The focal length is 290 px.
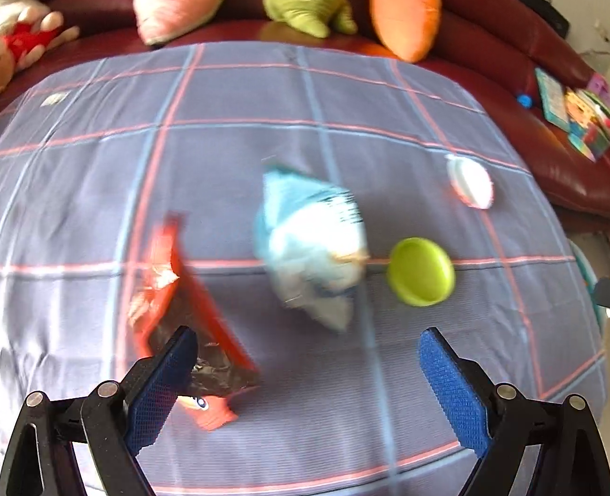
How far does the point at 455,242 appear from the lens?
0.249 m

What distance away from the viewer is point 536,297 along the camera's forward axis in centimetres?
23.5

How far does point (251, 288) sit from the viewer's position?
0.189 metres

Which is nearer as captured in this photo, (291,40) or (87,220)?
(87,220)

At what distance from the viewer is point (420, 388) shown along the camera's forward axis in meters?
0.174

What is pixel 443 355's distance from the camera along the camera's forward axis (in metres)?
0.086

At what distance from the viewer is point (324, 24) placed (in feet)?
1.824

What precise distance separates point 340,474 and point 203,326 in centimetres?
12.3

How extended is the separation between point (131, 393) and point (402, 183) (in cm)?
27.5

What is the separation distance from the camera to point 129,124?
0.832 ft

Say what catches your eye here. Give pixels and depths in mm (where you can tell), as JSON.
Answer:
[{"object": "white lid", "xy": [469, 181], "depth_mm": 279}, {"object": "red snack wrapper", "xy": [182, 305]}, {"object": "green lid", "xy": [420, 272], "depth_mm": 219}, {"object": "pale blue packet", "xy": [314, 248], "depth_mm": 183}, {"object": "plaid tablecloth", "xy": [78, 192], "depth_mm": 202}]

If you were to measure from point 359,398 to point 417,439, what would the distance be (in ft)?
0.178

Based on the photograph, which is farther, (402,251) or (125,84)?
(125,84)

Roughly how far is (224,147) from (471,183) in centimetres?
26.2

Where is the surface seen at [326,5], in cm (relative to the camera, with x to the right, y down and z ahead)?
(5.6, -62.1, 54.9)

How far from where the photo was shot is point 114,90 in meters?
0.286

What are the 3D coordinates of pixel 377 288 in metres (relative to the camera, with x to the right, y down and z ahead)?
(0.054, 0.030, 0.208)

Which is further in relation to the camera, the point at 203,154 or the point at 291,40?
the point at 291,40
